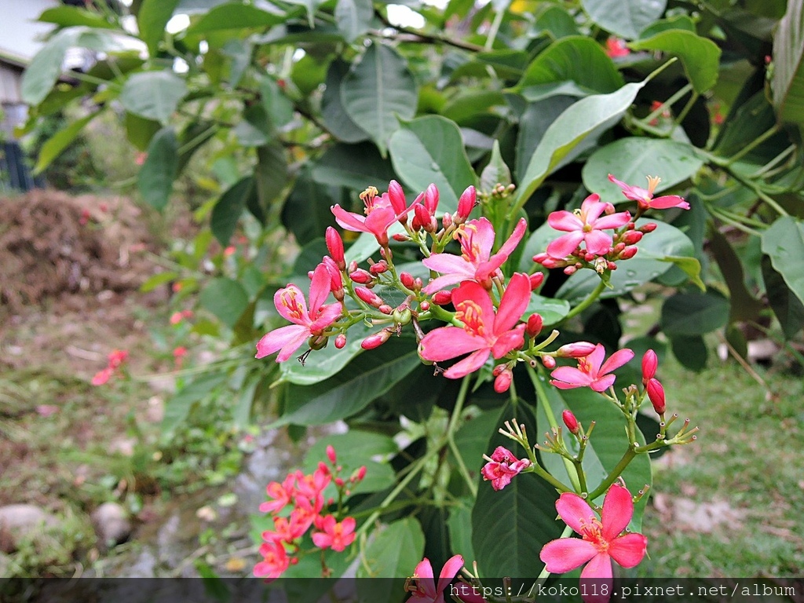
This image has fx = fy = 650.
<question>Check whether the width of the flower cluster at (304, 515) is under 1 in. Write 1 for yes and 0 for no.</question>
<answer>0</answer>
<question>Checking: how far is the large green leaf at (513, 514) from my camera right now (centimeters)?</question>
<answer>approx. 23 cm</answer>
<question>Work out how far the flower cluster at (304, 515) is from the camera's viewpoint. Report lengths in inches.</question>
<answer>approx. 11 in</answer>
